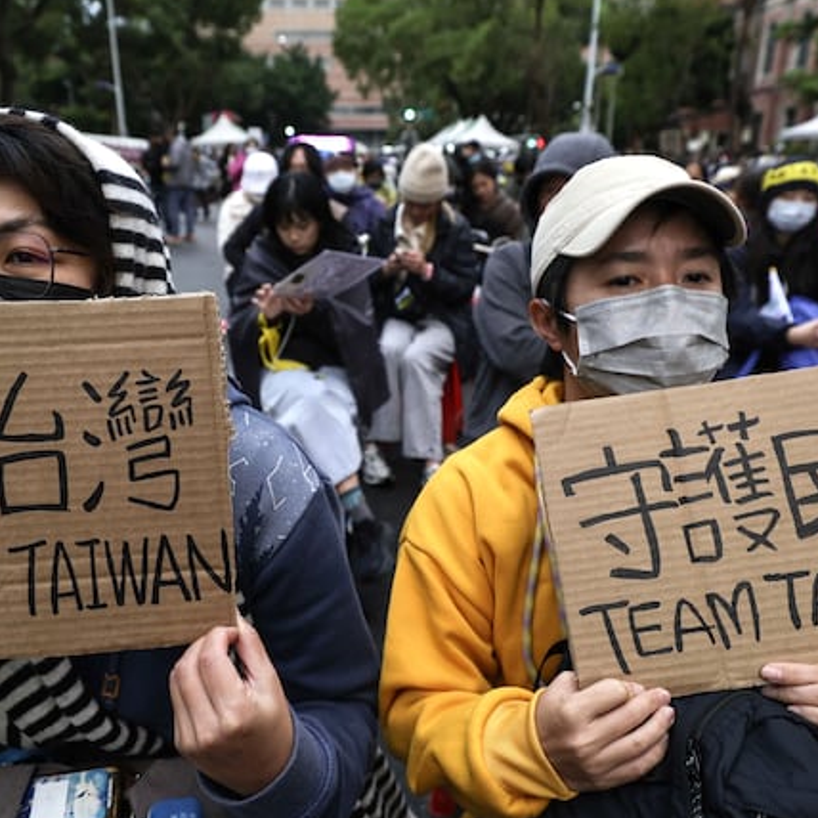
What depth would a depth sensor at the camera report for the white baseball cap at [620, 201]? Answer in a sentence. The range from the camera to the white baseball cap at [620, 201] is 77.5 centimetres.
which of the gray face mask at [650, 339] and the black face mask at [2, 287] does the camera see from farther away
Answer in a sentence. Of the gray face mask at [650, 339] and the black face mask at [2, 287], the more distant from the viewpoint is the gray face mask.
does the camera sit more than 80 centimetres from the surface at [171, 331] no
